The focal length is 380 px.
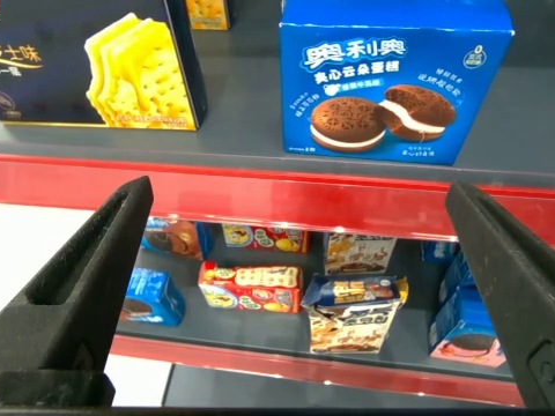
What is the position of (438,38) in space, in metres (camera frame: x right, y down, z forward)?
(0.086, -0.090, 0.202)

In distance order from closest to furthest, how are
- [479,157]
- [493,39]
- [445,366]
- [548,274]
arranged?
[548,274] → [493,39] → [479,157] → [445,366]

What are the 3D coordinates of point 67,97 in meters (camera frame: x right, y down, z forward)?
(-0.153, -0.081, 0.273)

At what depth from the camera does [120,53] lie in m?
0.245

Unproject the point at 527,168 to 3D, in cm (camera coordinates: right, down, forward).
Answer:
(17.0, -2.7, 25.9)

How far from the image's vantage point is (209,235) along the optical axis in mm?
675

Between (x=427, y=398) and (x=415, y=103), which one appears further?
(x=427, y=398)

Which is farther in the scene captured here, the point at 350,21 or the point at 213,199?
the point at 213,199

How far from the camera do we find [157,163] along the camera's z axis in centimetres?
27.6

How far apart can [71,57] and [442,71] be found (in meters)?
0.234

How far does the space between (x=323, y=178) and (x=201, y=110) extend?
10.9 centimetres

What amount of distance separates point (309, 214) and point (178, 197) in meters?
0.098

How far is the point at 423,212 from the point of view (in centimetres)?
26.5

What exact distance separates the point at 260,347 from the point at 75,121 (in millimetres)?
427

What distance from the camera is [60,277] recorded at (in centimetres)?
8.4

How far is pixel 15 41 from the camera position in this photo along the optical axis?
0.798ft

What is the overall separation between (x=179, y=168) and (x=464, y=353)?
0.490 m

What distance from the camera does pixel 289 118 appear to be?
250mm

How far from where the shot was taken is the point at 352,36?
0.683 feet

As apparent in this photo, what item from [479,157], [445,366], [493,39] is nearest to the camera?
[493,39]

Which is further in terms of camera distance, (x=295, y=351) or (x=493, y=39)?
(x=295, y=351)

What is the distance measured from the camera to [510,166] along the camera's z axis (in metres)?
0.260

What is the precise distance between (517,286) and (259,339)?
538mm
